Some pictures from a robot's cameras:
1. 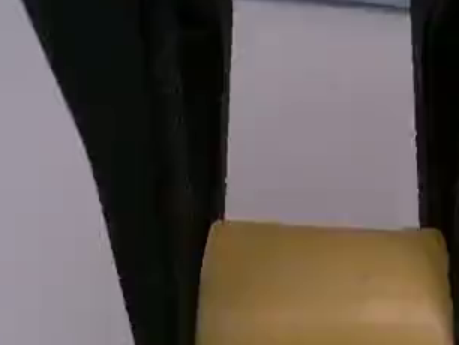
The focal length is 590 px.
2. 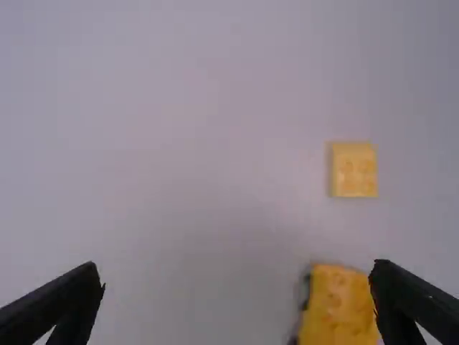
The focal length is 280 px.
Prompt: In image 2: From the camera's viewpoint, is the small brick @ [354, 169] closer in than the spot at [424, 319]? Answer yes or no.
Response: no

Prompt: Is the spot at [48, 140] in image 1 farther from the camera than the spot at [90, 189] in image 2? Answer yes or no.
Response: yes

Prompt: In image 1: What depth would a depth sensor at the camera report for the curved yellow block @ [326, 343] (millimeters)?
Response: 65 millimeters

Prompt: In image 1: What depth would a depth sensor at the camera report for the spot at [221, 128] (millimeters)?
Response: 104 millimeters

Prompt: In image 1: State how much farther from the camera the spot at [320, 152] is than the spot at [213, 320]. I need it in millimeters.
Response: 337 millimeters

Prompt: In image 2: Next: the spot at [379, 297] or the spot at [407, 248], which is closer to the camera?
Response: the spot at [379, 297]

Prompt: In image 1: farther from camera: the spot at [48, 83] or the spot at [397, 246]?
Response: the spot at [48, 83]

